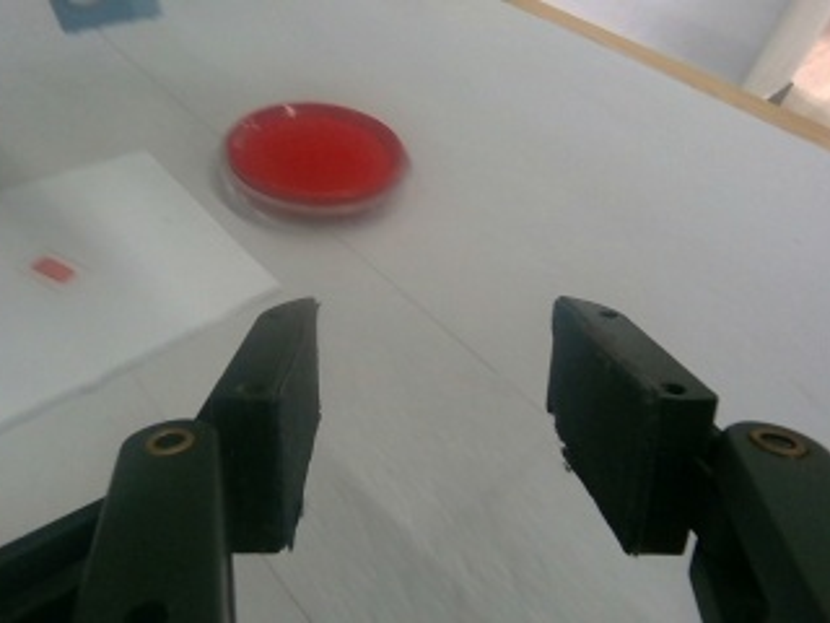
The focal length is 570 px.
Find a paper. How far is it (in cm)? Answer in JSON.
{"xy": [14, 292], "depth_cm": 18.3}
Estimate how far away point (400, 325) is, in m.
0.20
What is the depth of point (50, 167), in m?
0.23
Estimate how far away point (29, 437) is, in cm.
15.0
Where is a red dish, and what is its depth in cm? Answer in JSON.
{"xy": [315, 157], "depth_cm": 23.7}
